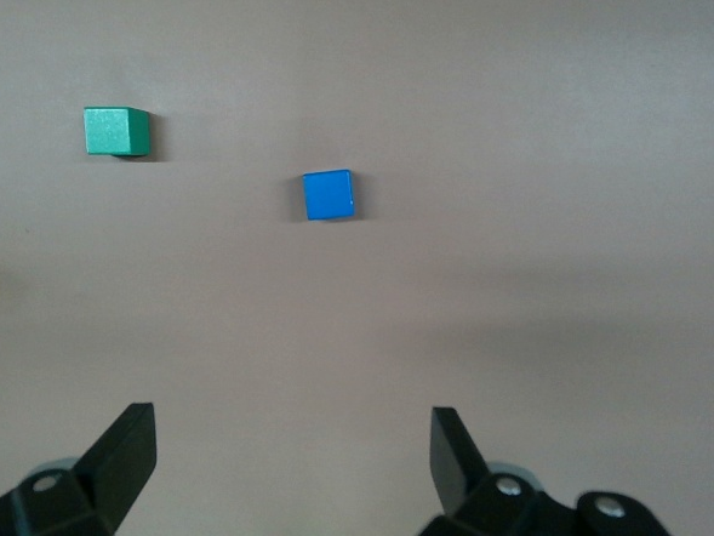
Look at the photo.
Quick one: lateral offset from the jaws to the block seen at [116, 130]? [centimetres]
21.2 centimetres to the left or so.

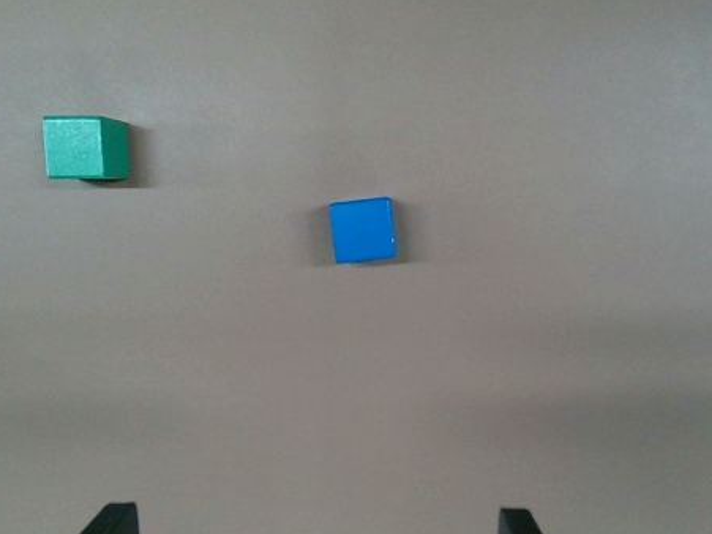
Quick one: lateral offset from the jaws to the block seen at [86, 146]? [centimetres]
21.4 centimetres to the left or so.

